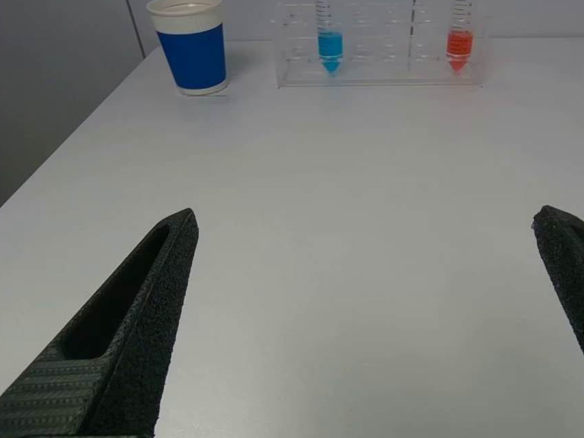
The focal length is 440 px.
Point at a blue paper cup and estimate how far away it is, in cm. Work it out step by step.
Location: (187, 17)
Endpoints: (162, 46), (223, 42)
Apparent size = sqrt((223 - 162)**2 + (46 - 42)**2) = 61 px
Real size ~ 6.5 cm
Depth = focal length * real size / apparent size = 440 * 6.5 / 61 = 46.9 cm
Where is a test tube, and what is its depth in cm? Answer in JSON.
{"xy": [330, 37], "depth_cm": 49.6}
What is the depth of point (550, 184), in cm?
36.1
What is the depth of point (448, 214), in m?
0.337
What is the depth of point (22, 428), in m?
0.063
